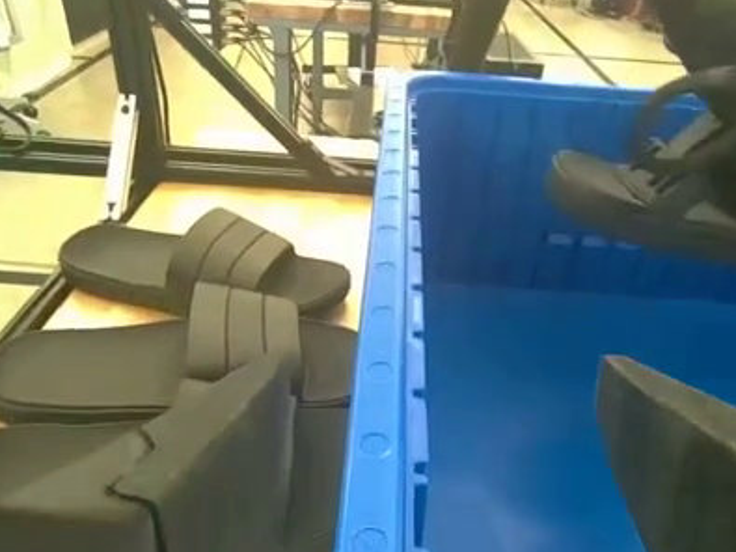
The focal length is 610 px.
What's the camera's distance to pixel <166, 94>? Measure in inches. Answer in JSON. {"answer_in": 30.5}
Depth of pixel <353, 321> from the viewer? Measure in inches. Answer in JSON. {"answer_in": 21.7}
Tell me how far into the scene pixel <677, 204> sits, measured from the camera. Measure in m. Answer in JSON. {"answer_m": 0.368}
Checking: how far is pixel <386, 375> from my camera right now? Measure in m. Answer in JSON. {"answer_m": 0.200}
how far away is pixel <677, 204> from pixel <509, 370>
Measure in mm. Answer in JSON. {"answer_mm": 188}
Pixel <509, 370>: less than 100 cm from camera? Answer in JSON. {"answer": true}
